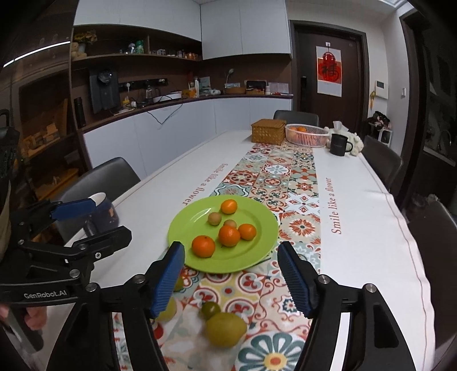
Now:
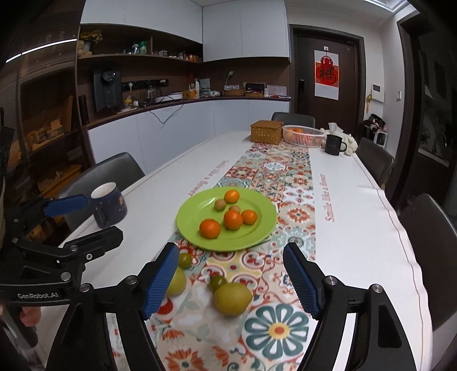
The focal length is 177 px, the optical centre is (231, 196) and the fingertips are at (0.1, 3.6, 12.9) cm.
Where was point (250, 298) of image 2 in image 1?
[244, 329]
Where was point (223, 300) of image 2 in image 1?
[216, 330]
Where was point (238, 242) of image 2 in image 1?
[234, 262]
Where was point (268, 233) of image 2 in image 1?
[268, 251]
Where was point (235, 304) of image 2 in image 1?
[227, 335]
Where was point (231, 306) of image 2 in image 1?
[224, 337]
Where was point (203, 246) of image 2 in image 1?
[195, 266]
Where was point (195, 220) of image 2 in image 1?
[188, 235]
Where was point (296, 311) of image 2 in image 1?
[295, 340]
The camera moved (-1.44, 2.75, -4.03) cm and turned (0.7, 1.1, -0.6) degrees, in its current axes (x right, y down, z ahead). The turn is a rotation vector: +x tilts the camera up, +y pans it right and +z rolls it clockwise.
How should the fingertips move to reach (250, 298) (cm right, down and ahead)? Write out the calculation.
Same point in image 1: (244, 329)
Lens distortion: too large to triangulate
Estimated depth ≈ 20.1 cm
Right of the camera ≈ 2.5 cm
Down from the camera ≈ 13.3 cm
Offset = (right, down, depth) - fingertips = (2.5, 13.3, 20.1) - (0.1, 3.6, 12.9) = (2.4, 9.7, 7.2) cm
Is that point where the fingertips would close? no
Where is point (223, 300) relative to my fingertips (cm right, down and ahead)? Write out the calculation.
Same point in image 1: (216, 330)
Lens distortion: too large to triangulate
Estimated depth ≈ 19.4 cm
Right of the camera ≈ -0.9 cm
Down from the camera ≈ 13.1 cm
Offset = (right, down, depth) - fingertips = (-0.9, 13.1, 19.4) - (0.1, 3.6, 12.9) = (-1.0, 9.5, 6.5) cm
Is that point where the fingertips would close? no
